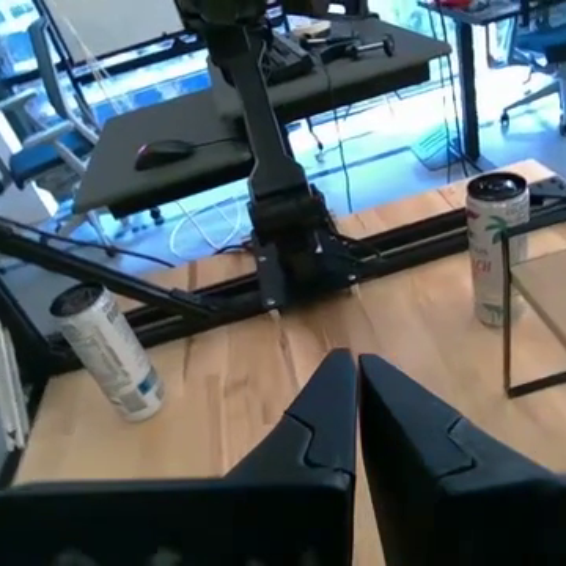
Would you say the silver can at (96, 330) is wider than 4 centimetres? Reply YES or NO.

YES

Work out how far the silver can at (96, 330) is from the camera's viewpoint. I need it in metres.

0.483 metres.

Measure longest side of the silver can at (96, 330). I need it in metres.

I make the silver can at (96, 330) about 0.161 metres.

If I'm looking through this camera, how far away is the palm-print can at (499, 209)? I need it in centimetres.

Approximately 46.5 centimetres.

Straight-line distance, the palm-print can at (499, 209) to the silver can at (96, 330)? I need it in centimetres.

Just about 39.3 centimetres.

